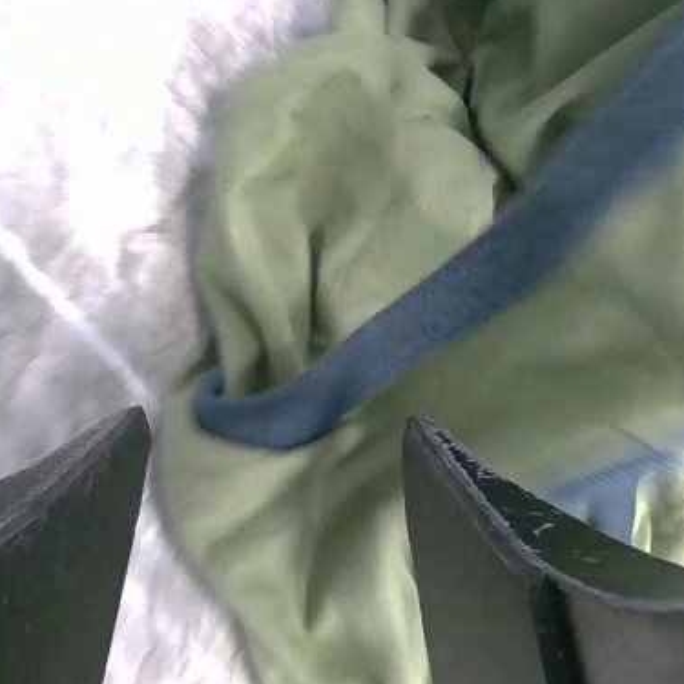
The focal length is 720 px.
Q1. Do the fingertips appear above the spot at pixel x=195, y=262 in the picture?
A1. No.

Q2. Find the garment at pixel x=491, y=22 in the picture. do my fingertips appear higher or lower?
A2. The fingertips are lower in the picture.

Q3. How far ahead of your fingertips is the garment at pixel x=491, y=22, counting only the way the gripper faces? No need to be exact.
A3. Around 14 cm forward.

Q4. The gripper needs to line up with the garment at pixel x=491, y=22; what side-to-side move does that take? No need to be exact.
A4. Close to 6 cm right.

